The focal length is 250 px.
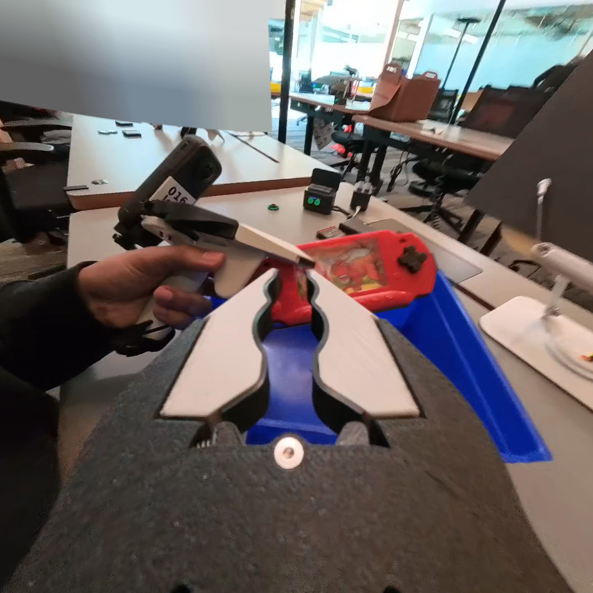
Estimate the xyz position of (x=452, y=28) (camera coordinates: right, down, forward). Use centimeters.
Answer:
(287.0, -493.8, 459.1)

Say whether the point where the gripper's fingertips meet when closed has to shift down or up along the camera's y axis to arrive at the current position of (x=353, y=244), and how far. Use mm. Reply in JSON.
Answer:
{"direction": "up", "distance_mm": 28}

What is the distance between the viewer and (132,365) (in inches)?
11.20

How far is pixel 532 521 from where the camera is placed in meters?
0.21

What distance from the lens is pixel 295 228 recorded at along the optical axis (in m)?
0.57

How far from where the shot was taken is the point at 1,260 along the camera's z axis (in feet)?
4.71

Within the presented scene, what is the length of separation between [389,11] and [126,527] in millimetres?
7574

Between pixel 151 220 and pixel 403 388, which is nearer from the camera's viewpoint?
pixel 403 388

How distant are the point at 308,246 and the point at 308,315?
0.193 ft

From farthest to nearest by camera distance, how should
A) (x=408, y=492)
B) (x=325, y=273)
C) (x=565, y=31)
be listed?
1. (x=565, y=31)
2. (x=325, y=273)
3. (x=408, y=492)

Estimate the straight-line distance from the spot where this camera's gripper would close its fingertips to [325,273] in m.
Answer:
0.05

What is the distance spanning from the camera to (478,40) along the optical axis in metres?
4.28

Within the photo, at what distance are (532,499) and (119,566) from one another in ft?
1.11

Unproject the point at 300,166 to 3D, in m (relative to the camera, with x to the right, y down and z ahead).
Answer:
(0.012, -0.455, 0.874)

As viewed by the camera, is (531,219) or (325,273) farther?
(531,219)

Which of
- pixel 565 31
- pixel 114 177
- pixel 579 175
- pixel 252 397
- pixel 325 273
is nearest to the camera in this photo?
pixel 252 397

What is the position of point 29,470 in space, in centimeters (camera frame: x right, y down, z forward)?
(-19.6, 12.8, 18.3)

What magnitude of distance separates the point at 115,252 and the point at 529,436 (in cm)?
57.1

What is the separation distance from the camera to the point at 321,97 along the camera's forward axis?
256.5cm

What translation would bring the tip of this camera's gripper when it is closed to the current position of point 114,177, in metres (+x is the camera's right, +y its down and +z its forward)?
(-0.458, -0.284, 0.473)

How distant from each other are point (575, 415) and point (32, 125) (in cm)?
175.6

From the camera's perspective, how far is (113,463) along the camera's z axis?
54mm

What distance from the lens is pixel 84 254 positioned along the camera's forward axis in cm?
42.1

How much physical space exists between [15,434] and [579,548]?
0.46 meters

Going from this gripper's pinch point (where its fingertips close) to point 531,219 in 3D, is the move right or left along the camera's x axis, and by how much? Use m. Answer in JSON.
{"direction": "right", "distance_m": 0.300}

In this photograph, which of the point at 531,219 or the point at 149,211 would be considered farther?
the point at 531,219

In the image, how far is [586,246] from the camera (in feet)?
0.91
